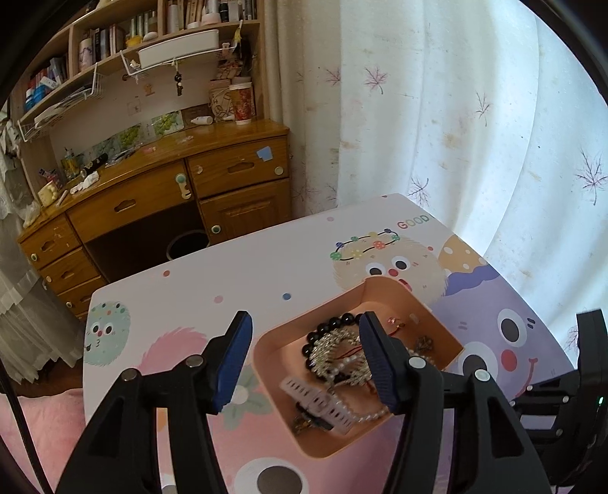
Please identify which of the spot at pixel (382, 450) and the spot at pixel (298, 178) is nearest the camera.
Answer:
The spot at pixel (382, 450).
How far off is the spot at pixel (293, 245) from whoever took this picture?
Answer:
366 millimeters.
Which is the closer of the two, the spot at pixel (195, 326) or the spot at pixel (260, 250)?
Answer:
The spot at pixel (195, 326).
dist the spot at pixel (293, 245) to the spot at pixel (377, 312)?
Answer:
167 millimeters.
